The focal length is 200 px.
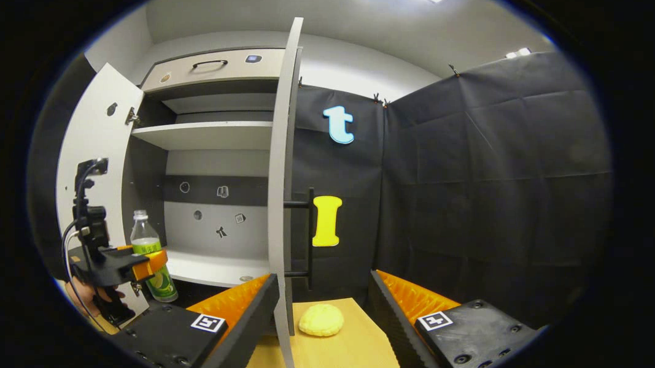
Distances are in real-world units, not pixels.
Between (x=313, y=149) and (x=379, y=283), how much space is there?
1.072 m

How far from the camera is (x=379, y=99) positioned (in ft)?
4.563

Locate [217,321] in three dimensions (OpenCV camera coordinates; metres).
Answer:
(-0.051, 0.073, 0.060)

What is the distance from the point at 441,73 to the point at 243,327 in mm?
4368

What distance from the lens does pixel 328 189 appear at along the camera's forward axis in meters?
1.139

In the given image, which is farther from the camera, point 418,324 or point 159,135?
point 159,135

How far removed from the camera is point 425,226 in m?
0.895

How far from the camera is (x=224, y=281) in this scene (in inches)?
15.82

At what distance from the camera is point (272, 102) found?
613mm

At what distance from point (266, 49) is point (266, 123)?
31.3 cm

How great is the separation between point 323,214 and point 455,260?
75.7cm

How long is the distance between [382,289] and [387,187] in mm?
1136

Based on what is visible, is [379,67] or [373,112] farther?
[379,67]

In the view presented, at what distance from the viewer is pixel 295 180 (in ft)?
3.537

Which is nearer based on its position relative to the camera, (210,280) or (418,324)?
(418,324)

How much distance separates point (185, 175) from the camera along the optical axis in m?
0.629

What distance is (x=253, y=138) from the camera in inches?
21.85

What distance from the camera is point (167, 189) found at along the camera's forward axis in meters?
0.602

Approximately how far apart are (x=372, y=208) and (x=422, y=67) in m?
3.389

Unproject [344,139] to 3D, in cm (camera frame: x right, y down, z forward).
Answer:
(10.9, -31.6, 120.3)

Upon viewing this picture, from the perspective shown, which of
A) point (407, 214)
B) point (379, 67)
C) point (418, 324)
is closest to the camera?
point (418, 324)

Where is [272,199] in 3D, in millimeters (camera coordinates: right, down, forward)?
(-53, 17, 186)

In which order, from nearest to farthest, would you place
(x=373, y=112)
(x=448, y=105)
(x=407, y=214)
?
1. (x=448, y=105)
2. (x=407, y=214)
3. (x=373, y=112)
